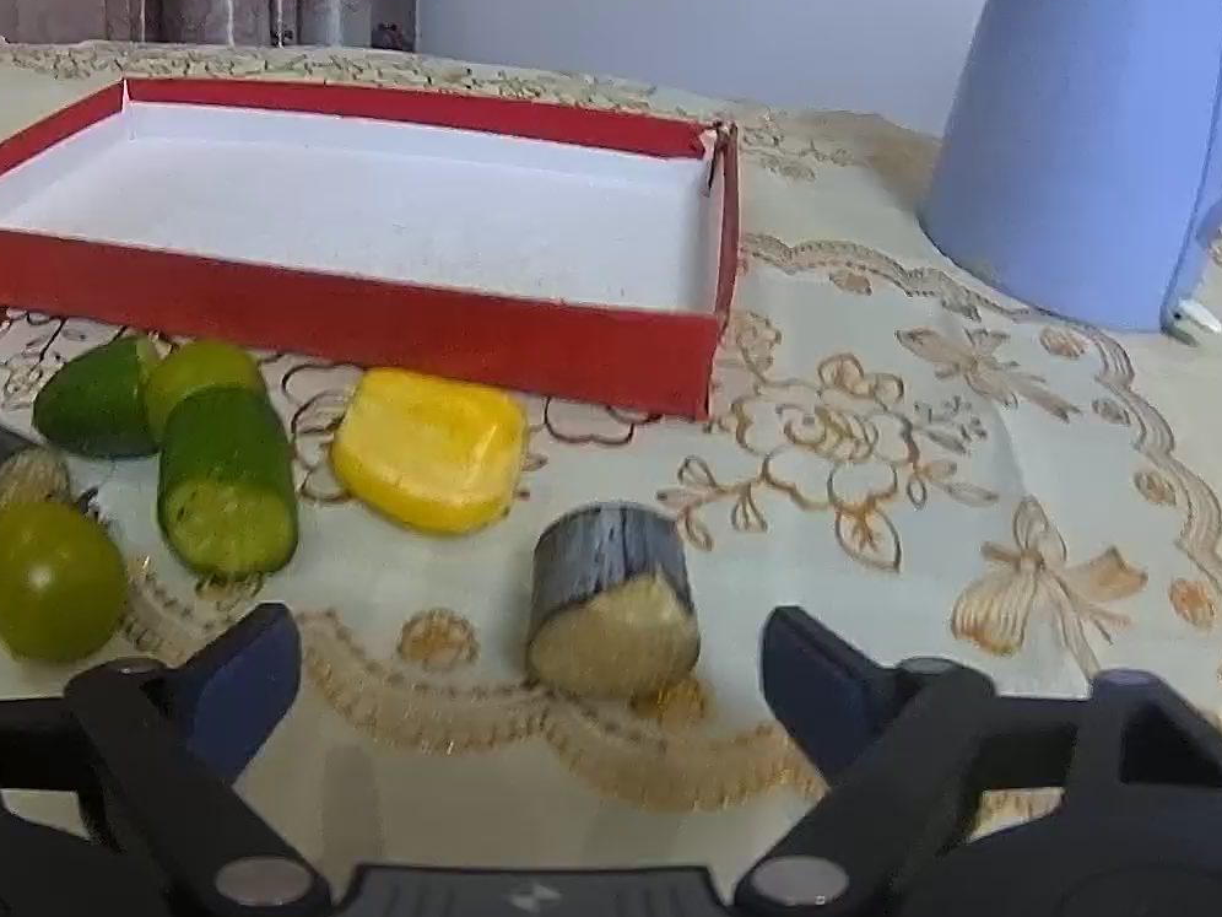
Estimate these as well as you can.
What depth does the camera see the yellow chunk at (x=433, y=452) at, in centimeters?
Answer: Roughly 22.3cm.
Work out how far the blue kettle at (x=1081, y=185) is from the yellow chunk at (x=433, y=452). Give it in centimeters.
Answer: roughly 31.6cm
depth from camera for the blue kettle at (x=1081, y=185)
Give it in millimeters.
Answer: It's 348mm away.
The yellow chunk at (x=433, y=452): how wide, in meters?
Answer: I'd say 0.047m.
